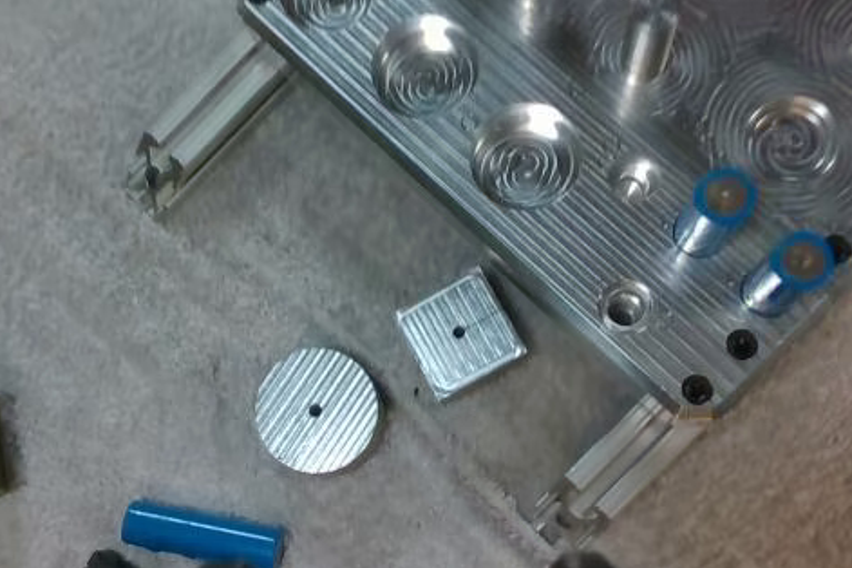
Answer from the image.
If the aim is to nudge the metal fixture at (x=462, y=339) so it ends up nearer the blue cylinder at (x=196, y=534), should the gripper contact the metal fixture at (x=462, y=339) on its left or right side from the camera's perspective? right
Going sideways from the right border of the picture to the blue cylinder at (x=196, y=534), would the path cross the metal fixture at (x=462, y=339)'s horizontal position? yes
